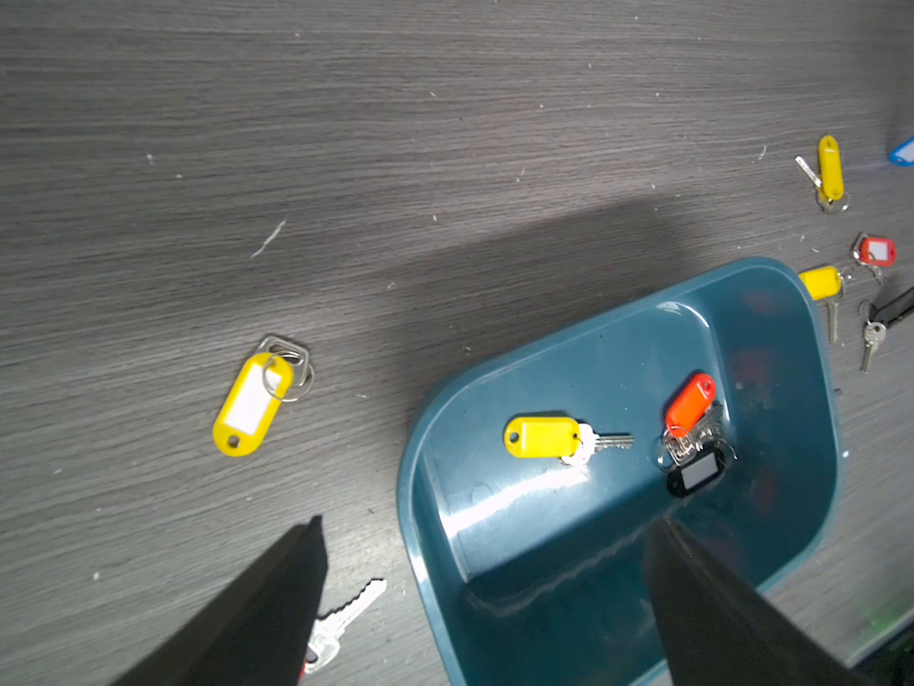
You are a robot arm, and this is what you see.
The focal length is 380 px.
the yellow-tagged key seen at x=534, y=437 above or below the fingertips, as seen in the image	above
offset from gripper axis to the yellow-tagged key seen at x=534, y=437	right 3 cm; down 6 cm
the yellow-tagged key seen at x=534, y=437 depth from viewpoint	22 cm
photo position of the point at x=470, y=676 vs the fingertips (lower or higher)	lower
